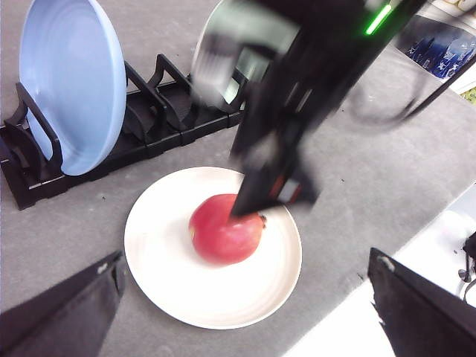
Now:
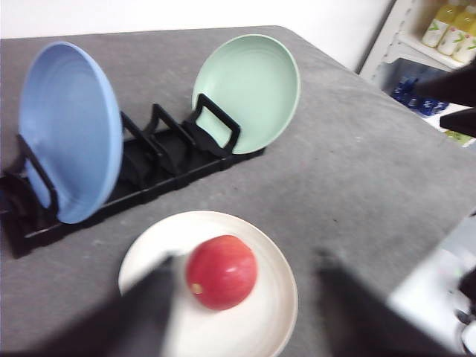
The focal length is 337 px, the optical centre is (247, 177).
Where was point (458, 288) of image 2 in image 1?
[462, 248]
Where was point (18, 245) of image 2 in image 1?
[22, 197]
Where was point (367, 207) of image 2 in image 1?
[375, 167]
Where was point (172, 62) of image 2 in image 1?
[177, 11]
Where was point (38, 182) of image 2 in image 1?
[40, 133]
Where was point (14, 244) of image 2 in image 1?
[17, 195]
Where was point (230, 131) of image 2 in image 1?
[238, 85]
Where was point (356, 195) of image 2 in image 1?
[365, 155]
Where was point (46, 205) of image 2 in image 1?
[49, 157]
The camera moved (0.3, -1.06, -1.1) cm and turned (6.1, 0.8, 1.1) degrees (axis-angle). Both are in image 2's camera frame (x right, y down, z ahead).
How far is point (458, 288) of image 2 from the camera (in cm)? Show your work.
In image 1: (462, 248)
Lens distortion: small
Corrected for the turn = (462, 248) rotated by (-6.1, -0.8, -1.1) degrees = (463, 281)
Disparity in y = 281 − 288 = -7 px, too small to triangulate
Depth ≈ 51.1 cm
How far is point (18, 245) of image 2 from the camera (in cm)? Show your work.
In image 1: (22, 197)
Lens distortion: small
Corrected for the turn = (22, 197) rotated by (-6.1, -0.8, -1.1) degrees = (13, 238)
Disparity in y = 238 − 245 = -7 px, too small to triangulate
Depth ≈ 37.4 cm
